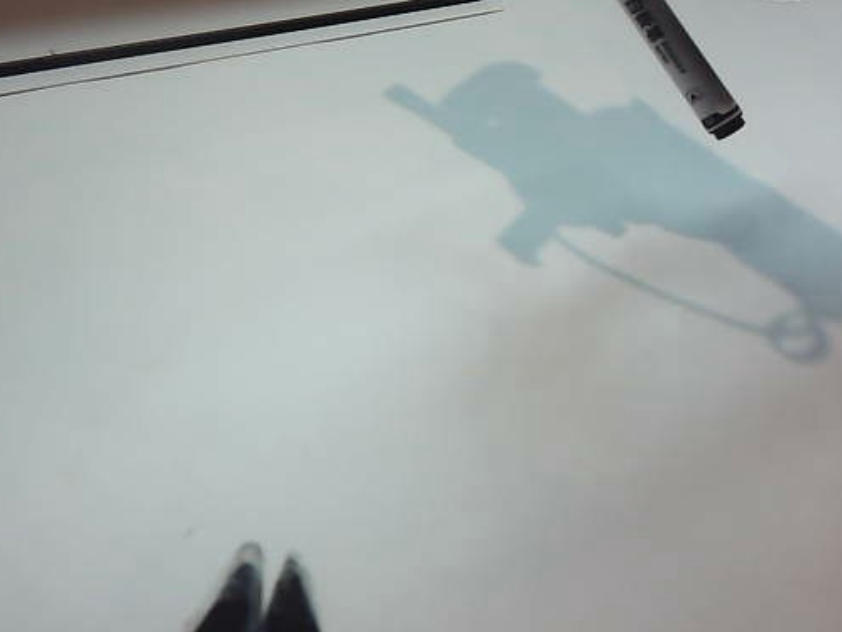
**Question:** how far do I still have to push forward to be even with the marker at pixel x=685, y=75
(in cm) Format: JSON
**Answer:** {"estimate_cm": 26.3}

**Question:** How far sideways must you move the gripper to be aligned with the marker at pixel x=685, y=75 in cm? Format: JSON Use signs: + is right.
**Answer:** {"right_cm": 15.2}

